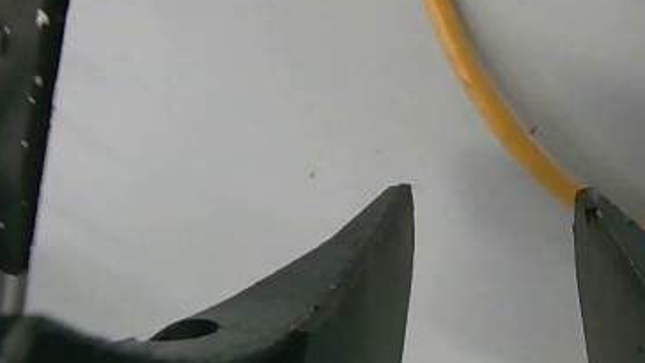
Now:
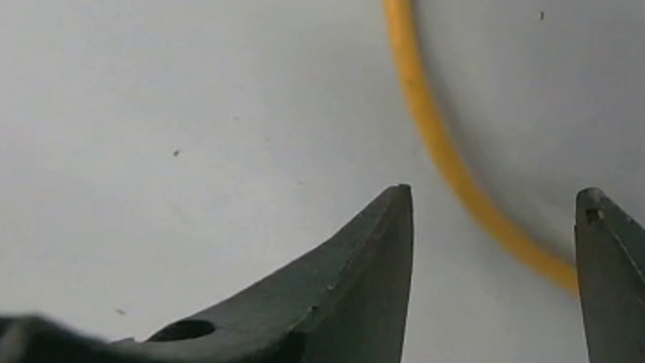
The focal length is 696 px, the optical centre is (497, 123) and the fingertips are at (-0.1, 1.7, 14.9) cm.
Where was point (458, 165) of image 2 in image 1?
[535, 151]
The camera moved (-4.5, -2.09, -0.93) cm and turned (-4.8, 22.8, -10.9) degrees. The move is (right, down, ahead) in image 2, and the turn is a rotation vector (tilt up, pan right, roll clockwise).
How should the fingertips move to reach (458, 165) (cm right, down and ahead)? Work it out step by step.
Same point in image 1: (535, 151)
Lens distortion: small
Corrected for the turn = (535, 151) rotated by (4.8, -22.8, 10.9) degrees = (249, 72)
Disparity in x = 249 - 458 = -209 px
Pixels from centre = 249 - 497 = -248 px
Depth = (focal length · move right - pixels from centre · move ahead) / disparity = (696 · (-4.5) - (-248) · (-0.93)) / (-209) = (-3132 - 230.64) / (-209) = -3362.64 / (-209) = 16.1 cm
Right of the camera = (x - centre x) · depth / focal length = (458 - 497) · 16.1 / 696 = -0.9 cm
Down from the camera = (y - centre y) · depth / focal length = (165 - 123) · 16.1 / 696 = 1.0 cm
Offset = (right, down, depth) - fingertips = (-0.9, 1.0, 16.1) - (-0.1, 1.7, 14.9) = (-0.8, -0.7, 1.2) cm
If I closed now, would that point be between the fingertips? maybe
